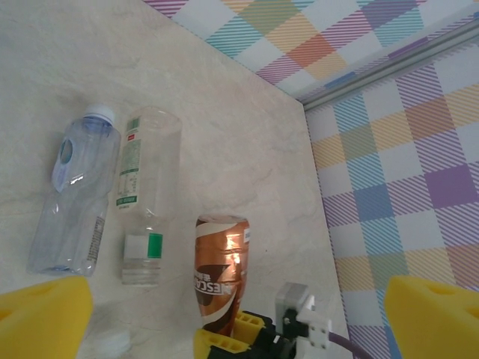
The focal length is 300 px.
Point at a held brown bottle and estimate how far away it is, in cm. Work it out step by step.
Location: (221, 273)
Edges: (193, 273), (245, 276)
Apparent size = sqrt((245 - 193)^2 + (276 - 273)^2) = 52 px
Real size: about 5.4 cm
Distance = focal length * real size / apparent size = 300 * 5.4 / 52 = 31.2 cm
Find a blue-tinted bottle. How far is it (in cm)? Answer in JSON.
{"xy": [75, 203], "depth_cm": 26.7}
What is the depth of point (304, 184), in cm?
76.1
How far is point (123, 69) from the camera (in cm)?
41.0
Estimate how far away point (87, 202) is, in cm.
27.3
